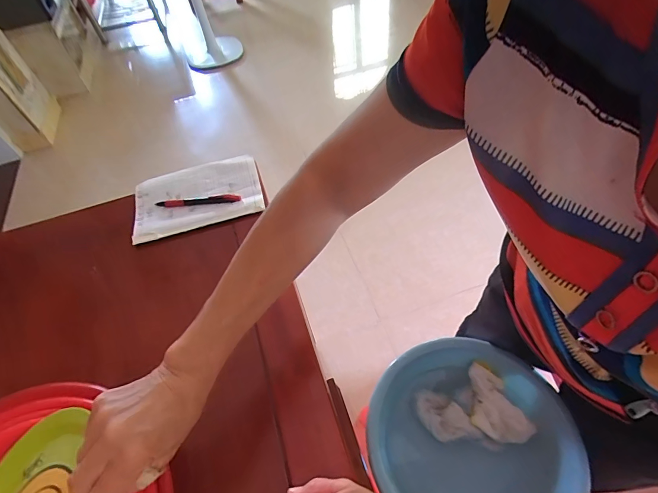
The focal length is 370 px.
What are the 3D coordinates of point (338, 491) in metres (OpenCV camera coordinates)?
(0.009, 0.226, 0.344)

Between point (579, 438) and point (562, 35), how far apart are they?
0.60 metres

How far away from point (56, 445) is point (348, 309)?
106.8 centimetres

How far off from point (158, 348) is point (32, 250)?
253mm

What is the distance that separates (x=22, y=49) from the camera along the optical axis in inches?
66.28

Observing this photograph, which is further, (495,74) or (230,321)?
(230,321)

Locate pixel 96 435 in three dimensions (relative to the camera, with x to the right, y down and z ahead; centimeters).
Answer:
(-17.5, 14.2, 28.1)

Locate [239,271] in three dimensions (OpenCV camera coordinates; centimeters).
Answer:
(-8.0, 2.2, 33.5)

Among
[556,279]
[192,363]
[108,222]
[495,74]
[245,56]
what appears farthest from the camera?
[245,56]

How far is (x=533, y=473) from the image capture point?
1.993 ft

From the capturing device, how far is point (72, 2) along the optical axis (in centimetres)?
199.6

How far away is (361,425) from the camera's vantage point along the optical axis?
76.9 cm

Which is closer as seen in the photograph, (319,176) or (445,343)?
(319,176)

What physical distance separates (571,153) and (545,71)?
0.176 ft

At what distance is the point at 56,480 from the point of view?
34.2 cm

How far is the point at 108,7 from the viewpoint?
2.17 m

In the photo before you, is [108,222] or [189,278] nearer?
[189,278]

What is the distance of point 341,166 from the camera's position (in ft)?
1.08

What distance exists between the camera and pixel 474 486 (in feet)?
2.06

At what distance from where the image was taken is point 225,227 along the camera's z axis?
0.58 metres

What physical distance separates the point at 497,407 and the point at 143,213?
2.239 ft

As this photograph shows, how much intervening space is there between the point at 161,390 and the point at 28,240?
1.446 ft

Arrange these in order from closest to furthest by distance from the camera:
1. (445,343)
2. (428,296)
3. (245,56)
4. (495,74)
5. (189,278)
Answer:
(495,74) → (189,278) → (445,343) → (428,296) → (245,56)
